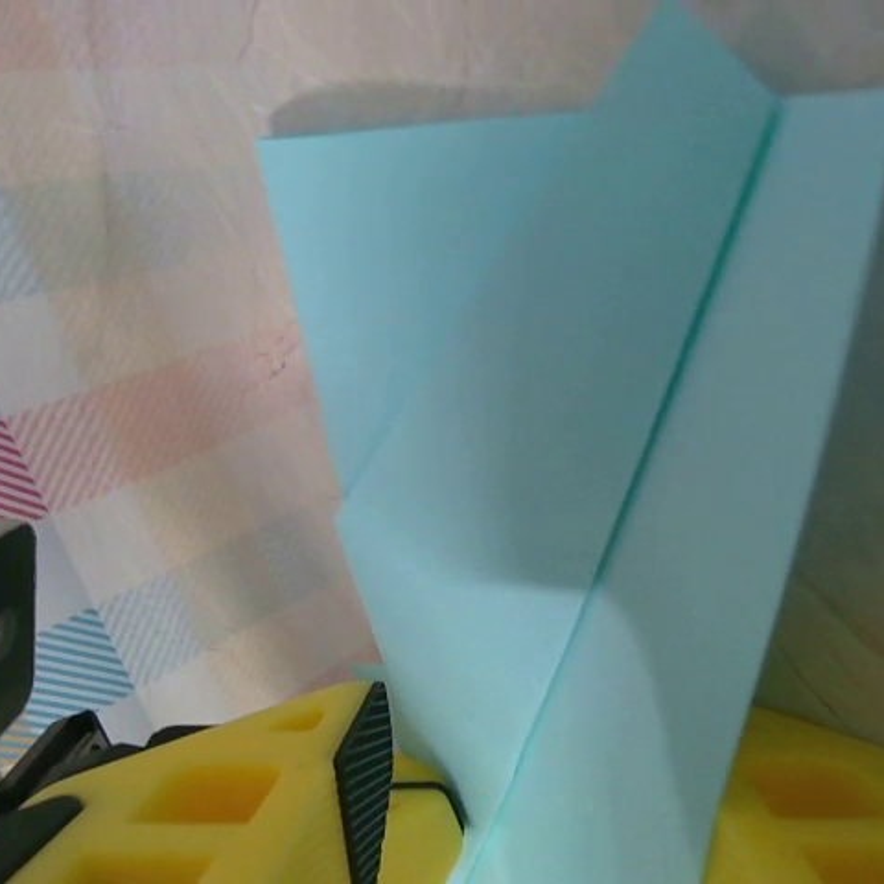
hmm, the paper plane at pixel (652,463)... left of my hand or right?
Right
